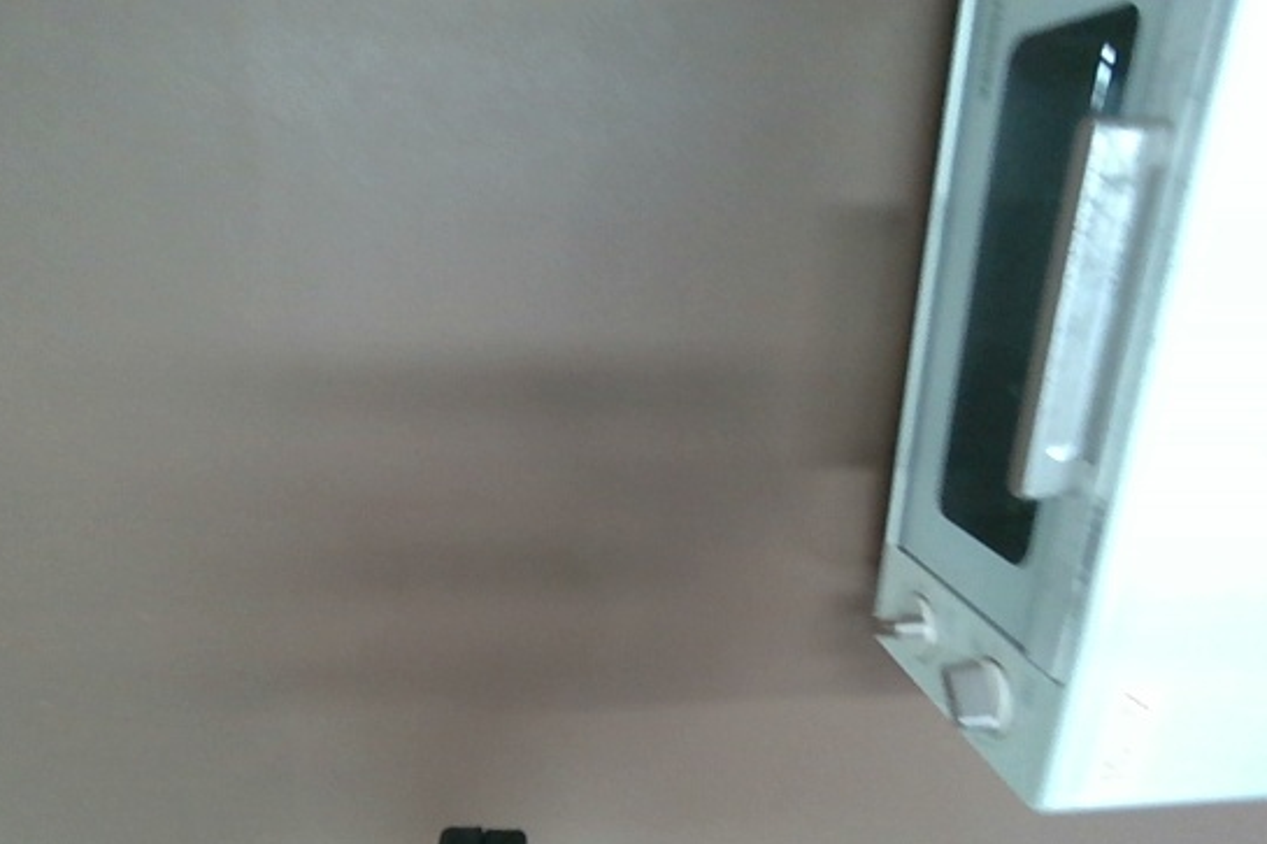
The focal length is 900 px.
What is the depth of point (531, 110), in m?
0.45
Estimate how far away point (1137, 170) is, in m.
0.30
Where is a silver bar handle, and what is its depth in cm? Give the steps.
Pixel: (1112, 161)
Endpoints: (1030, 497), (1124, 121)
Span in pixels = √((1124 - 1030)² + (497 - 121)²) = 388 px
True span ≈ 13.2 cm
Depth = focal length · true span / span in pixels = 900 · 13.2 / 388 = 30.6 cm
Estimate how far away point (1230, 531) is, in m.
0.34
